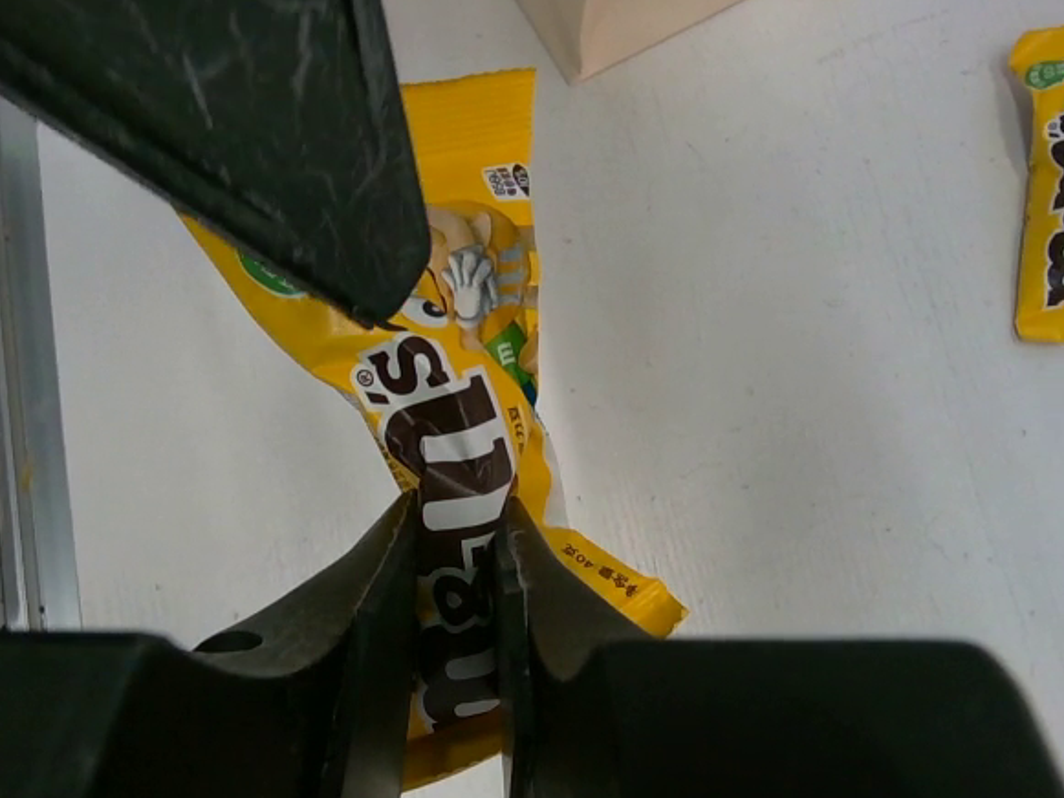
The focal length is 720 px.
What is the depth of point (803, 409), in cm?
30.1
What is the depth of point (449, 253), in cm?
12.7
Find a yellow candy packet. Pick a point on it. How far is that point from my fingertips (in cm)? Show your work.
Where the fingertips would meet: pixel (460, 513), depth ≈ 14.9 cm
Yellow candy packet: pixel (1046, 52), depth ≈ 29.9 cm
Forward = object depth − fingertip depth = 29.9 − 14.9 = 15.0 cm
Right of the fingertips ≈ 24.0 cm
Down from the fingertips ≈ -17.7 cm
Distance = √(forward² + right² + down²) = √(15.0² + 24.0² + (-17.7)²) = 33.4 cm
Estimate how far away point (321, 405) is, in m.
0.320
